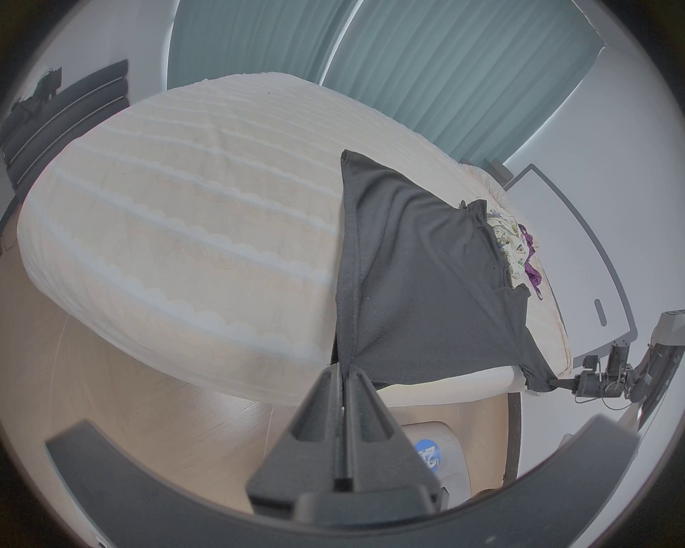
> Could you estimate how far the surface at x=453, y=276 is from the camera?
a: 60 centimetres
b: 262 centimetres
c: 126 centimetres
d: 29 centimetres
d
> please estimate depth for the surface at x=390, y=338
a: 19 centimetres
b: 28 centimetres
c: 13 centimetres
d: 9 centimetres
a
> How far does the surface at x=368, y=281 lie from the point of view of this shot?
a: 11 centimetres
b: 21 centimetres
b
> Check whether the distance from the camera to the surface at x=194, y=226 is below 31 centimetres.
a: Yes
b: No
a
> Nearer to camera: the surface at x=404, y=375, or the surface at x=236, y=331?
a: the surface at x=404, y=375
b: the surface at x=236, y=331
b
